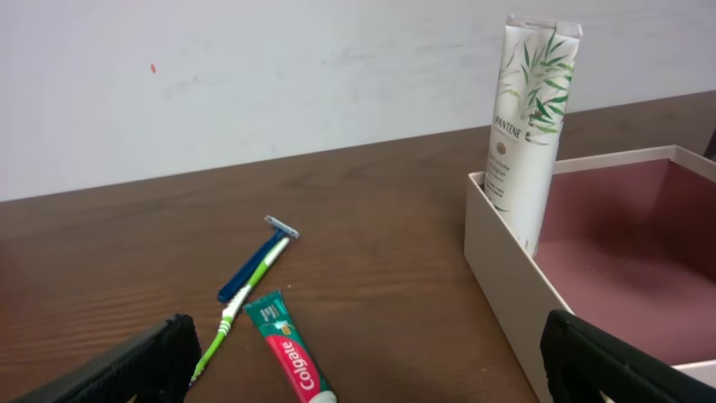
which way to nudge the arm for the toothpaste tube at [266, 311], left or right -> left
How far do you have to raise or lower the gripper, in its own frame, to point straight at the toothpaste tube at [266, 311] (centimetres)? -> down 15
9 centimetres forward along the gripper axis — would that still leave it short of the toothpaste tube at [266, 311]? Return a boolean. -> true
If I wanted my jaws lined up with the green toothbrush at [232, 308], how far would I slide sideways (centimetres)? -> left 11
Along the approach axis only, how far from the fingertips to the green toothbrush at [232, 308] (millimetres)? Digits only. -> 176
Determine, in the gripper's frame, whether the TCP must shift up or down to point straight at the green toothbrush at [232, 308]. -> down
